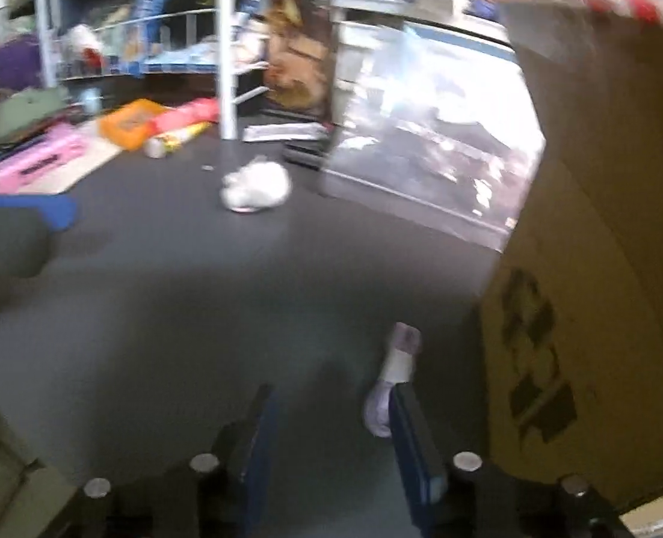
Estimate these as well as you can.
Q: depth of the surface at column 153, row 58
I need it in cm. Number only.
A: 33.3
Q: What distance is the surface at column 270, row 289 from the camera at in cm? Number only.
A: 21.3
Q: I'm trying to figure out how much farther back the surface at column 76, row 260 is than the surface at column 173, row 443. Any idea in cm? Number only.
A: 7.9
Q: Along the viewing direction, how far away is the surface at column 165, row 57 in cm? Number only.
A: 33.1
